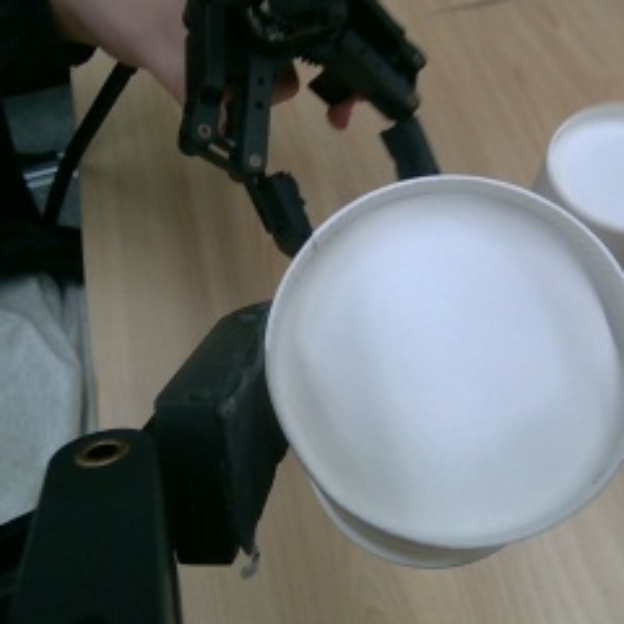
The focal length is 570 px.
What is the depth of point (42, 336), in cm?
34.6
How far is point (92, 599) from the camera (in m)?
0.049
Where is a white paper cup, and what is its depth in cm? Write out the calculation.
Position in the image: (458, 344)
Opposite edges: (383, 188), (532, 534)
Size in pixels = sqrt((532 - 383)^2 + (534 - 188)^2) = 377 px
Real size: about 5.4 cm
Depth = focal length * real size / size in pixels = 570 * 5.4 / 377 = 8.2 cm
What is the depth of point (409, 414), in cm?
8.1
